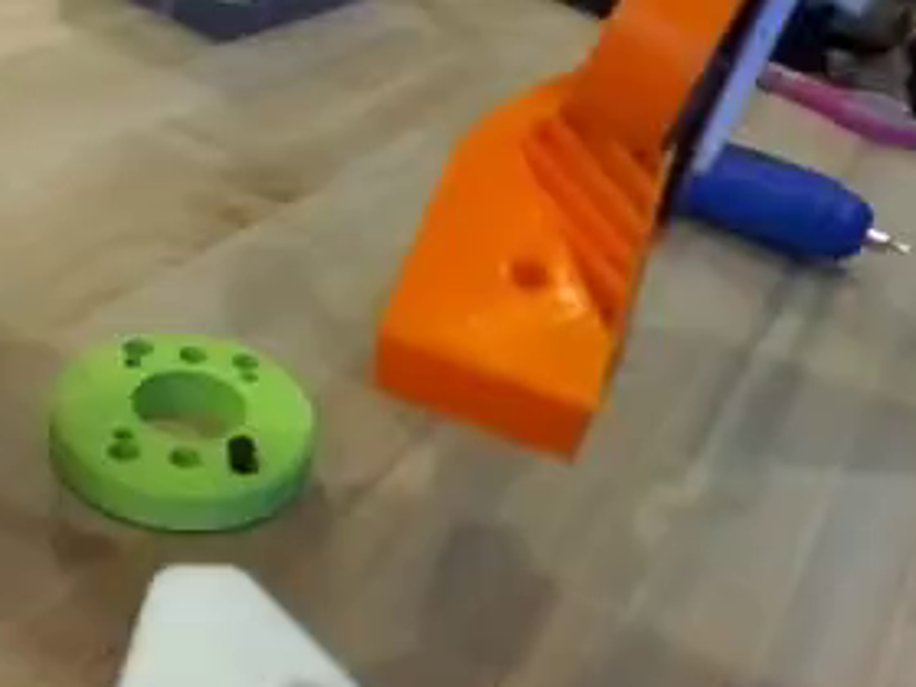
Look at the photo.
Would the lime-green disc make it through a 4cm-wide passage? No.
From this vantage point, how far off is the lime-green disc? Roughly 41cm.
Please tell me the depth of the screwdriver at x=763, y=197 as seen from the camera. Roughly 64cm.
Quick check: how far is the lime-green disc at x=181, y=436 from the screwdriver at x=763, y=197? Roughly 37cm.
